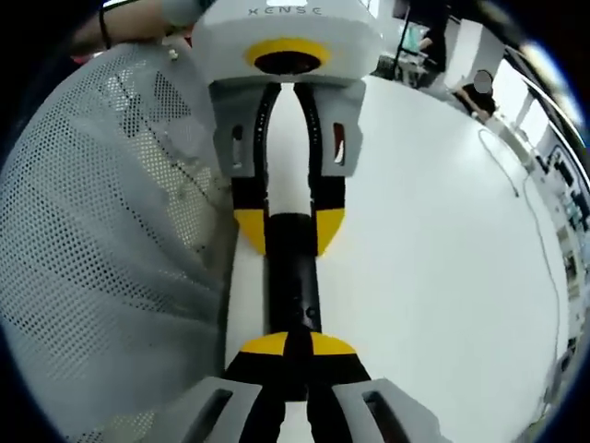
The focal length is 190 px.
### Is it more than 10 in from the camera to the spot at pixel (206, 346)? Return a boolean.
False

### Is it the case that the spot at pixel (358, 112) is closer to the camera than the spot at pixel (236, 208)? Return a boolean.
True

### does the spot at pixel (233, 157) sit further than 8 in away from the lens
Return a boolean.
False

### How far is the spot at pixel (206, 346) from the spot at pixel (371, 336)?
Approx. 5.4 in.

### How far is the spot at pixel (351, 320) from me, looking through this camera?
Approx. 5.6 in.

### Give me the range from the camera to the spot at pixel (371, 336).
Approx. 5.4 in.

